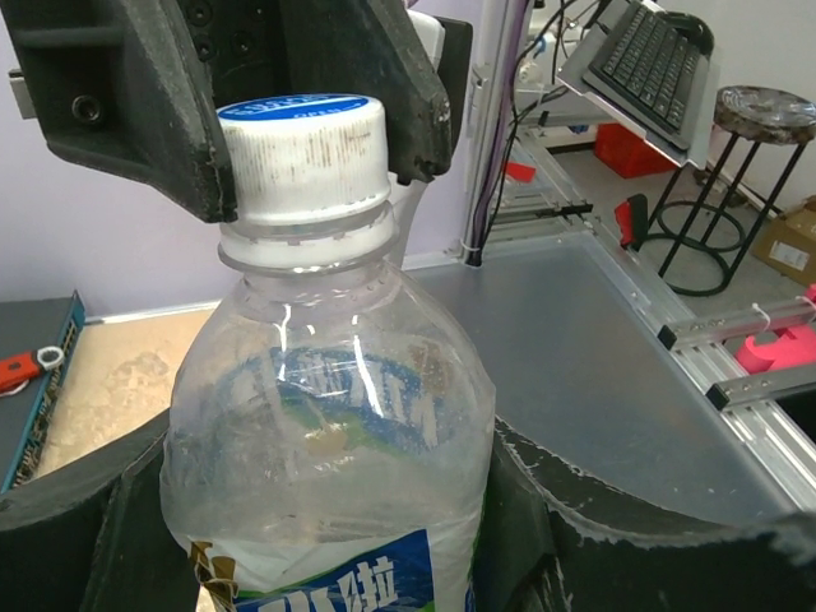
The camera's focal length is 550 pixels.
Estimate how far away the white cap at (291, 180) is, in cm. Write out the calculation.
True size ≈ 2.5 cm
Opposite edges: (235, 182), (388, 179)
Size in the image = √((388 − 235)² + (182 − 179)²) = 153 px
Distance = focal length × true size ÷ size in the image = 550 × 2.5 ÷ 153 = 9.0 cm
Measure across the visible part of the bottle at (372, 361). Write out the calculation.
True size ≈ 5.7 cm
Opposite edges: (196, 341), (486, 375)
Size in the image = √((486 − 196)² + (375 − 341)²) = 292 px
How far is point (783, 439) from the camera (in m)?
0.708
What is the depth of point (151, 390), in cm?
73.4
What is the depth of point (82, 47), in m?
0.116
